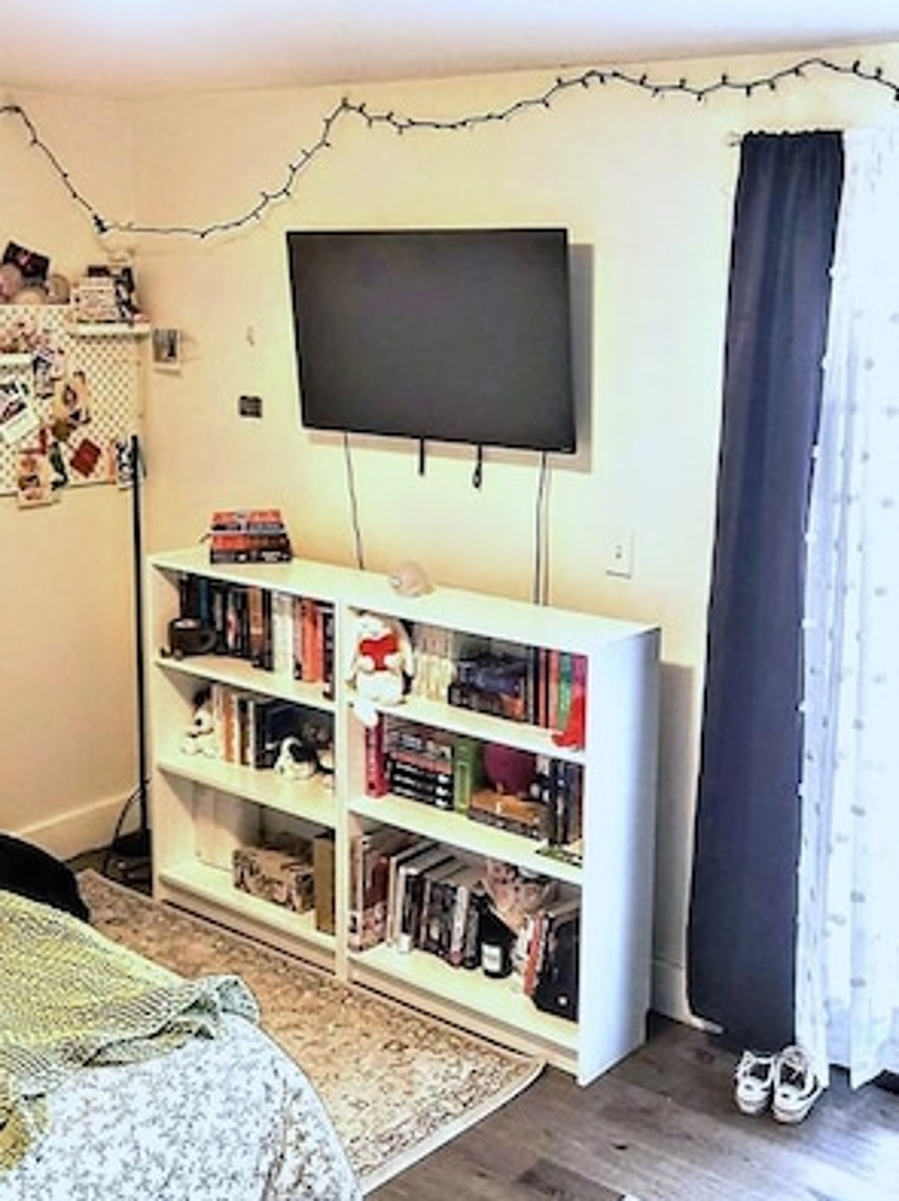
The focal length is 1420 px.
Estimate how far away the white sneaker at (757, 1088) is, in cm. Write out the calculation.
Edges: (756, 1053), (750, 1116)
True size across the line of sight ≈ 14.4 cm
Size in the image = sqrt((756 - 750)^2 + (1116 - 1053)^2) = 63 px
Distance = focal length * true size / size in the image = 1420 * 14.4 / 63 = 324.6 cm
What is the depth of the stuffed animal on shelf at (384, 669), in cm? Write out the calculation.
Edges: (382, 616), (371, 728)
True size across the line of sight ≈ 28.9 cm
Size in the image = sqrt((382 - 371)^2 + (728 - 616)^2) = 113 px
Distance = focal length * true size / size in the image = 1420 * 28.9 / 113 = 363.2 cm
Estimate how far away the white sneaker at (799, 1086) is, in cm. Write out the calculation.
Edges: (797, 1046), (797, 1124)
True size across the line of sight ≈ 17.7 cm
Size in the image = 1124 - 1046 = 78 px
Distance = focal length * true size / size in the image = 1420 * 17.7 / 78 = 322.2 cm
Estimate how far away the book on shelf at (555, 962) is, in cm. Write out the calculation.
Edges: (569, 904), (565, 1020)
True size across the line of sight ≈ 27.7 cm
Size in the image = sqrt((569 - 565)^2 + (1020 - 904)^2) = 116 px
Distance = focal length * true size / size in the image = 1420 * 27.7 / 116 = 339.1 cm
